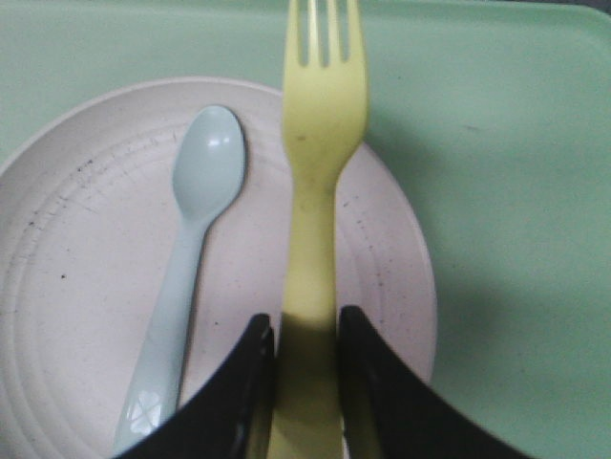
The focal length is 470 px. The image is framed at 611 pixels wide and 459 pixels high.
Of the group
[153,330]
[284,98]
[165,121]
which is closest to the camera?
[284,98]

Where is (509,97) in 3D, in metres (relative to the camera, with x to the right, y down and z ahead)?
(0.097, -0.059, 0.229)

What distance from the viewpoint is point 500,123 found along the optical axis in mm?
226

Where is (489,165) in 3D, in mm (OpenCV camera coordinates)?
(85, -25, 221)

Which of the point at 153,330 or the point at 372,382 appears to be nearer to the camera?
the point at 372,382

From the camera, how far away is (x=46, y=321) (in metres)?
0.206

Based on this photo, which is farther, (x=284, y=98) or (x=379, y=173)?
(x=379, y=173)

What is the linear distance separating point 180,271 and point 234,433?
145mm

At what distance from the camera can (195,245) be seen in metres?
0.210

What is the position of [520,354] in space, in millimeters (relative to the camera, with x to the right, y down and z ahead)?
(91, 58, 202)

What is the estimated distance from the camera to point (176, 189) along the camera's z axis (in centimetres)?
21.6

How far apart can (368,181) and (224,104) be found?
76mm

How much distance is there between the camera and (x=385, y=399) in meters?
0.076

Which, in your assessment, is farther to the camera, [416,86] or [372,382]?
[416,86]

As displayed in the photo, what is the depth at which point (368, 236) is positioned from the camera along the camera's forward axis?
21.2 cm

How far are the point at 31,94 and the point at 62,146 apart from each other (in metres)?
0.036

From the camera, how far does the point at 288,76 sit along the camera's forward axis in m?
0.136

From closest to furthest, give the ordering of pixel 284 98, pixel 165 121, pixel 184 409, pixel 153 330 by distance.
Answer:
1. pixel 184 409
2. pixel 284 98
3. pixel 153 330
4. pixel 165 121

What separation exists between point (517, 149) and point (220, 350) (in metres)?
0.165

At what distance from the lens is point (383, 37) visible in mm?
237

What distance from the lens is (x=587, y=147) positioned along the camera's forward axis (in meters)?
0.223

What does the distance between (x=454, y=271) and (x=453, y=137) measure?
0.210 ft

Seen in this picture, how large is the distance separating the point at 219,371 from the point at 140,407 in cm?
12.4
